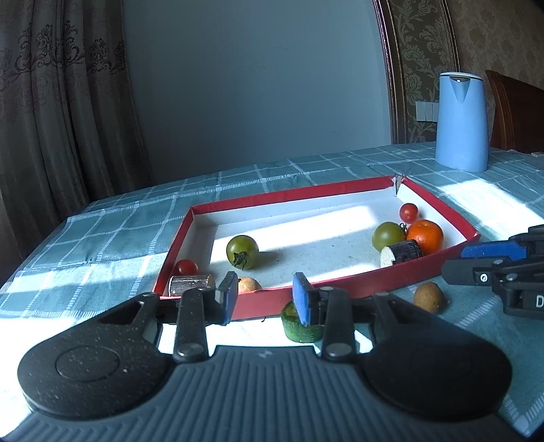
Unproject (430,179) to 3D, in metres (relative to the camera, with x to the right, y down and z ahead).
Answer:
(0.319, -0.071, 0.411)

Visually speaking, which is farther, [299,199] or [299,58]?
[299,58]

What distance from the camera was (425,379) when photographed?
0.04 m

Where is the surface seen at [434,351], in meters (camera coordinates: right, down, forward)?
(0.046, 0.037, 0.050)

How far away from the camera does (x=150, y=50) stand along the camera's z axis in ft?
3.22

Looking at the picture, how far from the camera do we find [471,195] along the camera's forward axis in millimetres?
323

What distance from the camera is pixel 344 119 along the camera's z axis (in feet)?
3.46

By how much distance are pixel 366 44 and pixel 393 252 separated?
3.635 ft

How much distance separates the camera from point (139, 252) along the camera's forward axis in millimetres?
314

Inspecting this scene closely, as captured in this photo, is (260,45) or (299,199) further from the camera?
(260,45)

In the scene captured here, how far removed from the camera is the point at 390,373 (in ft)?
0.15

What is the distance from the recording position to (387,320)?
0.07 meters

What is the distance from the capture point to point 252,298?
0.18 metres

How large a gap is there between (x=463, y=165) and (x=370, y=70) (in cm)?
72.7

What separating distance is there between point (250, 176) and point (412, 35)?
98.3cm

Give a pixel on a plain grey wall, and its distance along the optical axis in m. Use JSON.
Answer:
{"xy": [255, 85], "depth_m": 1.039}

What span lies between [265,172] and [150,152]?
0.92 metres
